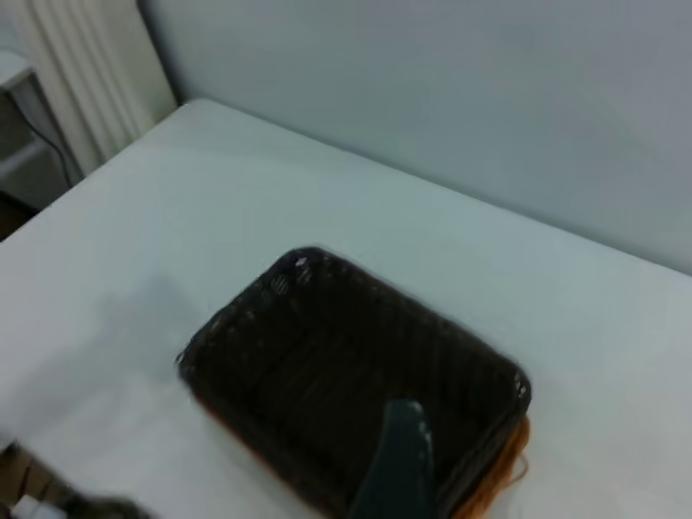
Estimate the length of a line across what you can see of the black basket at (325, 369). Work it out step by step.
Real size ≈ 20.3 cm
Edges: (295, 490), (421, 304)
Size in pixels = √((421 − 295)² + (490 − 304)²) = 225 px
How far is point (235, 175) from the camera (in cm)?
100.1
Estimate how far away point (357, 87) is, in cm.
89.1
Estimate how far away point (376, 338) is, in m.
0.70
